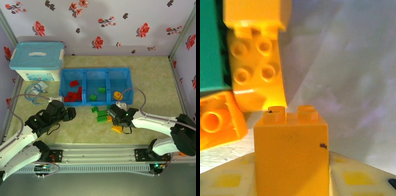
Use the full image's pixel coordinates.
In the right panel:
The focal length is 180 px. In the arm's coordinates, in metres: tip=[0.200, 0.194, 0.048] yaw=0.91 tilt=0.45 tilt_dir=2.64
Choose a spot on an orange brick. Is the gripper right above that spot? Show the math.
Orange brick: at (291, 157)
Spot straight below the gripper: (292, 161)
Error right in the image ≈ 0.001 m
Error up in the image ≈ 0.010 m
Image right, in the arm's axes = (cos(yaw), sin(yaw)) = (cos(0.91), sin(0.91)) = (0.614, 0.790)
Image up, in the arm's axes = (-sin(yaw), cos(yaw)) = (-0.790, 0.614)
Move = error right × image right + error up × image up = 0.001 × (0.614, 0.790) + 0.010 × (-0.790, 0.614) = (-0.007, 0.007) m
Goal = tip + move = (0.200, 0.194) + (-0.007, 0.007) = (0.193, 0.201) m
Length of the move = √((-0.007)² + 0.007²) = 0.010 m
Lined up (within 0.02 m)? 0.010 < 0.02, so yes
